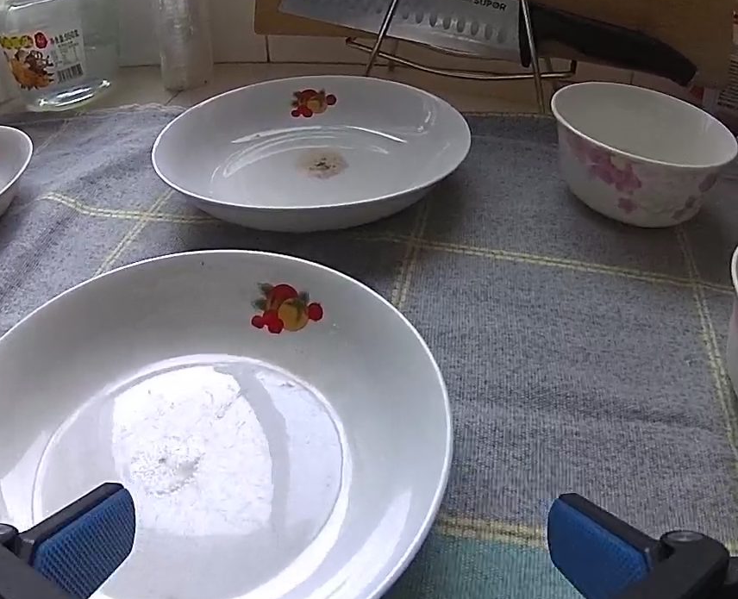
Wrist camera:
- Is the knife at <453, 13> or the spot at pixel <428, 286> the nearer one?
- The spot at pixel <428, 286>.
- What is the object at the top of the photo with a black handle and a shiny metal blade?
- It is a kitchen knife.
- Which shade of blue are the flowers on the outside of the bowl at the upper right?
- They are pink, not blue.
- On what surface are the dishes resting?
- A gray cloth with yellow lines.
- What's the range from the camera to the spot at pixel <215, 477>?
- 21.3 cm.
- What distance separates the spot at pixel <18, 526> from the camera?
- 18.8 cm.
